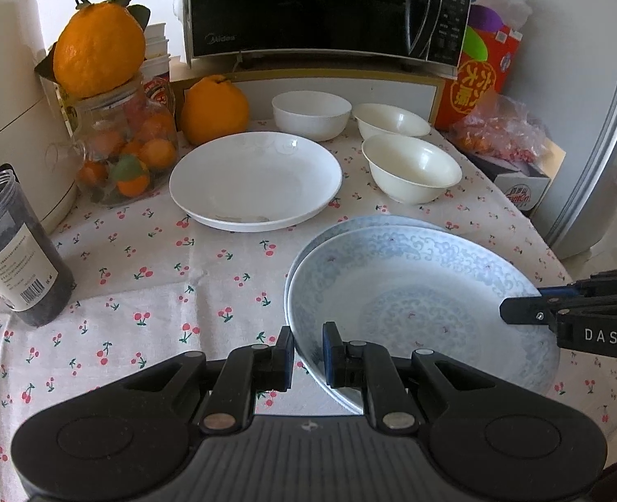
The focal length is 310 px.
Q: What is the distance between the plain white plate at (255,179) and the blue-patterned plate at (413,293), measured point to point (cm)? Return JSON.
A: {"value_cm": 21}
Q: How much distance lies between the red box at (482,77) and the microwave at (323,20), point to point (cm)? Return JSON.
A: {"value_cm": 52}
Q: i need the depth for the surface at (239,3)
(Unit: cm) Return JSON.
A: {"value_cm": 30}
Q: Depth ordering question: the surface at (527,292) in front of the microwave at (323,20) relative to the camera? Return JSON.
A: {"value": true}
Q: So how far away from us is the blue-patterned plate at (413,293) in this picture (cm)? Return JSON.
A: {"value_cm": 20}
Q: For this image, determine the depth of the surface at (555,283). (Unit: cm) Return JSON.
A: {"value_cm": 25}
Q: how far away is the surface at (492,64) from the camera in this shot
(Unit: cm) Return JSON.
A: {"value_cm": 57}
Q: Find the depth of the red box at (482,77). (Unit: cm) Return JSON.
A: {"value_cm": 60}
